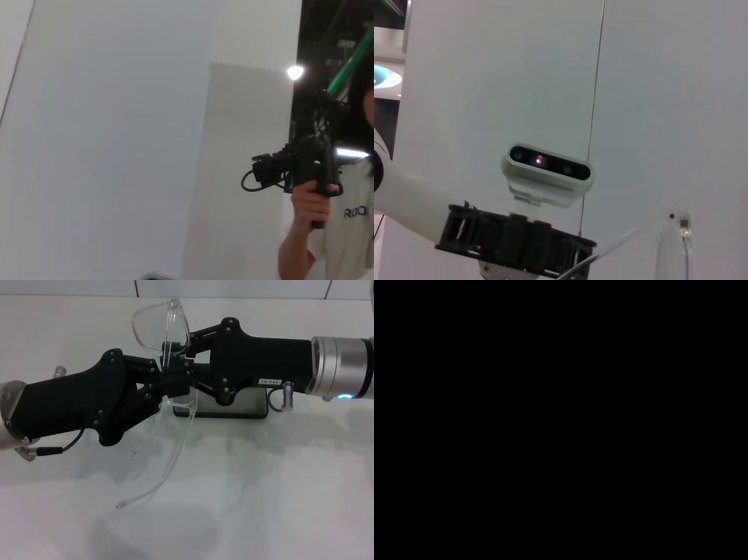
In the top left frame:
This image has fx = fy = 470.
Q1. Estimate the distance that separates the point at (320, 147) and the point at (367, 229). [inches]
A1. roughly 12.9 in

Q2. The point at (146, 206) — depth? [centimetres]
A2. roughly 88.1 cm

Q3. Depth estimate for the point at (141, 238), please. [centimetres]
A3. roughly 85.7 cm

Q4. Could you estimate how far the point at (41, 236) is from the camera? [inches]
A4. roughly 33.2 in

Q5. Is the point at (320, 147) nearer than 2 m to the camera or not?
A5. yes

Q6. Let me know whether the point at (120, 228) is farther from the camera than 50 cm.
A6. yes

